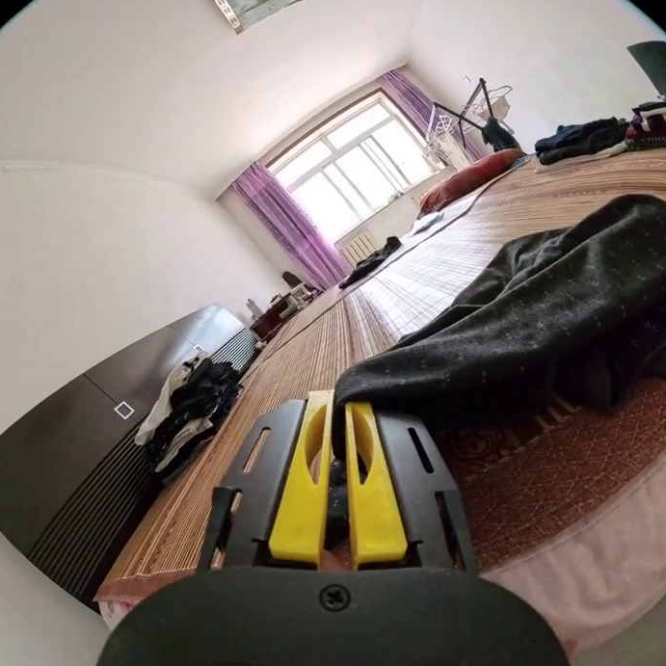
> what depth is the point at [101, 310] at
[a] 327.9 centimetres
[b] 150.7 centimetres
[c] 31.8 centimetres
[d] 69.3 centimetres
b
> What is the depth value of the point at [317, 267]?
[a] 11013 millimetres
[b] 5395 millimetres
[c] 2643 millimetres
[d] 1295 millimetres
b
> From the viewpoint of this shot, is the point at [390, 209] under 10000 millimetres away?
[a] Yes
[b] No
a
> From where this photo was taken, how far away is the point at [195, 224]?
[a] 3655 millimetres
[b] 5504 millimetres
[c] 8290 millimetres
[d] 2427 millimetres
a
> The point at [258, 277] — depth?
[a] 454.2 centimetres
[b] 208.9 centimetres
a
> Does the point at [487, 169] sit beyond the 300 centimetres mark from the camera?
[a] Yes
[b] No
b
